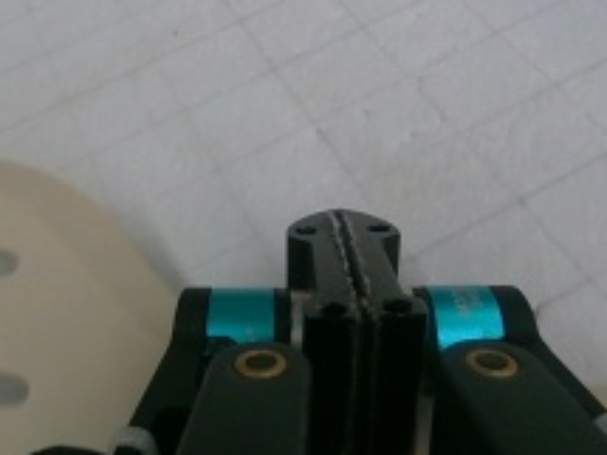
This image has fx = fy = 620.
How much distance separates the camera from the spot at column 40, row 414? A rough figure will do. Tell me briefly.
That's 9 centimeters.
How much distance separates the camera from the spot at column 35, row 416? A rough figure will do. Tell me briefly.
That's 9 centimeters.
How much distance separates the camera from the spot at column 77, row 408? A rough figure will do. Tell me briefly.
That's 9 centimeters.
